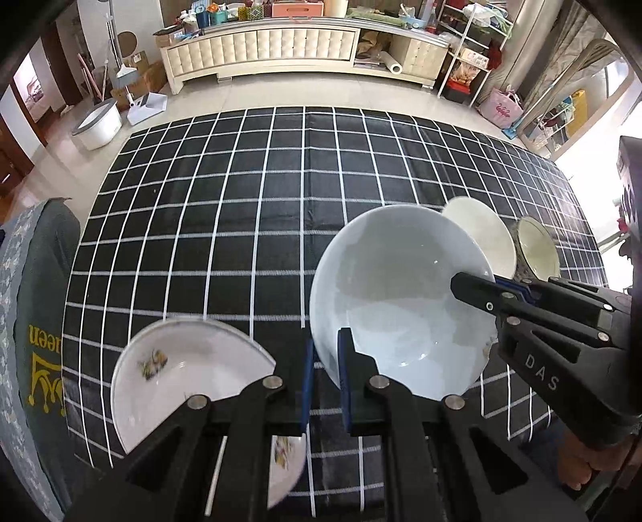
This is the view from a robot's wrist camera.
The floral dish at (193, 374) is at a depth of 7 in.
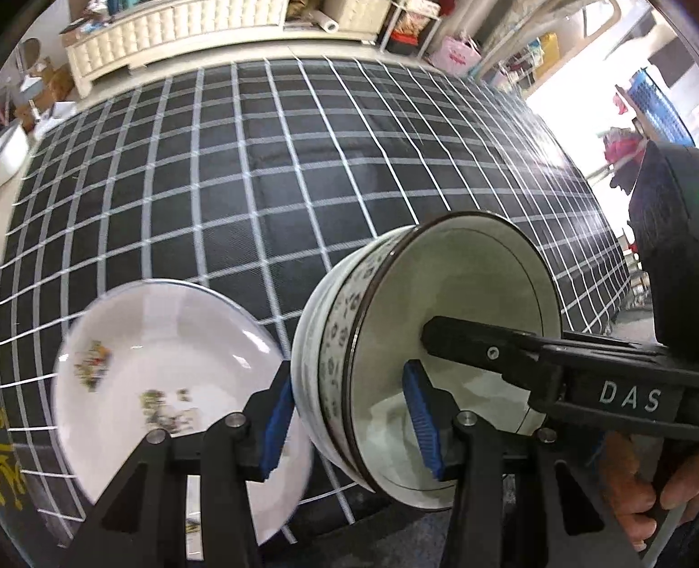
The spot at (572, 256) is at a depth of 14 in.
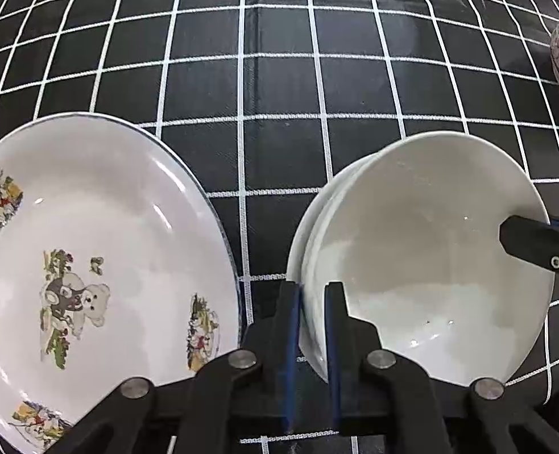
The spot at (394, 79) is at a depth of 8 in.
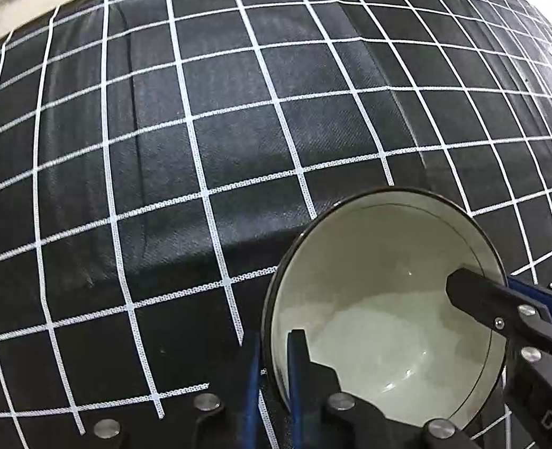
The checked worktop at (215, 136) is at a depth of 7 in.
